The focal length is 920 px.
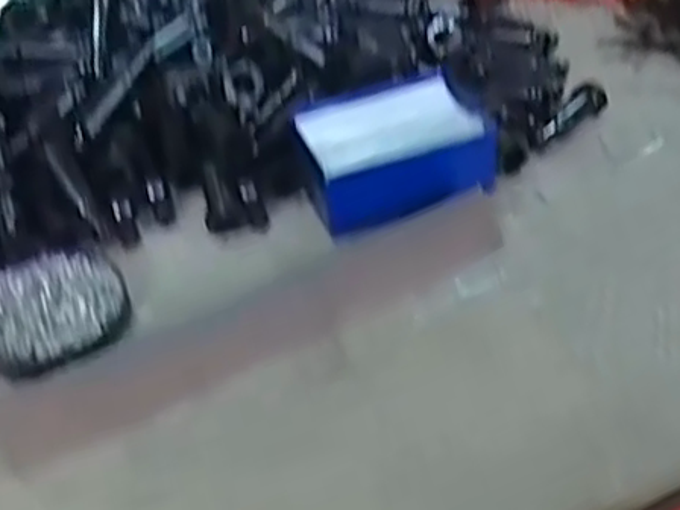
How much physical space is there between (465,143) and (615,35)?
0.843ft

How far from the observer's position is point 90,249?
543 mm

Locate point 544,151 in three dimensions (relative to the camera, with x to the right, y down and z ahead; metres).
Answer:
(0.134, -0.068, 0.598)

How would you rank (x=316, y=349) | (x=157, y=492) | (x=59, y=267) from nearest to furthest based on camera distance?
1. (x=157, y=492)
2. (x=316, y=349)
3. (x=59, y=267)

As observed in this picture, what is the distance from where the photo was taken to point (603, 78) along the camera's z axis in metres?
0.676

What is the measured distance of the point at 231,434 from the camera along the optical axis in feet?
1.427

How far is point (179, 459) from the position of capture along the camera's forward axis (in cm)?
42.6

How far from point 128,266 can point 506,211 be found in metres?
0.226

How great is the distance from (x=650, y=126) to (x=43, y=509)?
1.431 feet

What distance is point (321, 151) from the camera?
536 mm

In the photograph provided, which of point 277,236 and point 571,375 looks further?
point 277,236

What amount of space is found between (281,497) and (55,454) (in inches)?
4.33

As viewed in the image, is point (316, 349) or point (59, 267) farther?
point (59, 267)

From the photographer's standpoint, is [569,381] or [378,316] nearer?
[569,381]

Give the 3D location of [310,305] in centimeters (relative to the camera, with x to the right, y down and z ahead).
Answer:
(-1.6, 2.8, 50.0)

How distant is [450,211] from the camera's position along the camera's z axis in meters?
0.536

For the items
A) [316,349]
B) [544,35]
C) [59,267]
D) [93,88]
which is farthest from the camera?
[544,35]

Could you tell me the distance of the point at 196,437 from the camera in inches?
17.16

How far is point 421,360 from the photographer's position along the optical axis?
1.517 feet

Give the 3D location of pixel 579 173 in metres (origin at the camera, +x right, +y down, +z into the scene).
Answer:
(0.151, -0.051, 0.577)

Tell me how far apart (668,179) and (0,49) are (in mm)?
444

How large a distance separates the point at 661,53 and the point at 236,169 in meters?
0.345

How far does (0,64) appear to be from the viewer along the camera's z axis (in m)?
0.619
